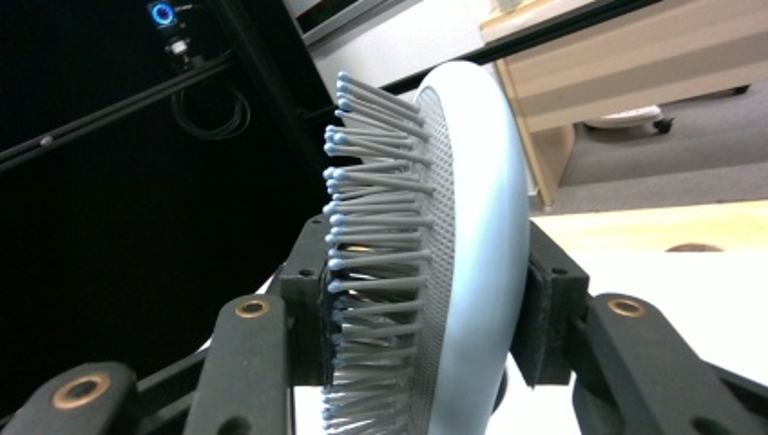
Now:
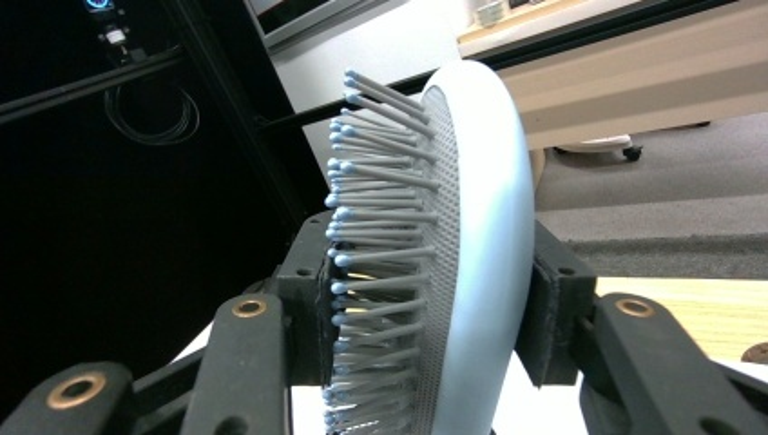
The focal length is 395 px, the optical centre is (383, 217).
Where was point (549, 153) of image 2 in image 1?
[579, 129]
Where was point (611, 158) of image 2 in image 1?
[641, 132]
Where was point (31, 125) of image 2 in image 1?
[118, 127]
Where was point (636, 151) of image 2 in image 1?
[667, 123]
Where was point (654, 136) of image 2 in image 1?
[687, 107]
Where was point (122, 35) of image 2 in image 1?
[184, 45]
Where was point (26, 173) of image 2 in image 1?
[115, 167]
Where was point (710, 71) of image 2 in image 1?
[730, 39]
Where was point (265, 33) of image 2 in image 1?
[304, 32]
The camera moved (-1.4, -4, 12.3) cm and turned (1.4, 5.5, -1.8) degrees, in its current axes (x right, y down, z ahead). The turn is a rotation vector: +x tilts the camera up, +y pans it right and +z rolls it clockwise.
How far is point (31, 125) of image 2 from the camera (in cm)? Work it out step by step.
Match in image 1: (118, 127)
Lens distortion: small
With the camera's turn undone = (118, 127) rotated by (-1.4, -5.5, 1.8) degrees = (64, 121)
Parallax in x = 64 - 31 = 33 px
Pixels from centre = 64 - 383 = -319 px
Depth = (focal length * move right - pixels from centre * move ahead) / parallax = (395 * (-1.4) - (-319) * 12.3) / 33 = (-553 - (-3923.7)) / 33 = 3370.7 / 33 = 102.1 cm
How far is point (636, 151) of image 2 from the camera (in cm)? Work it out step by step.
Match in image 1: (667, 123)
Lens distortion: small
With the camera's turn undone = (667, 123) rotated by (-1.4, -5.5, 1.8) degrees = (614, 146)
Parallax in x = 614 - 636 = -22 px
Pixels from centre = 614 - 383 = 231 px
Depth = (focal length * move right - pixels from centre * move ahead) / parallax = (395 * (-1.4) - 231 * 12.3) / (-22) = (-553 - 2841.3) / (-22) = -3394.3 / (-22) = 154.3 cm
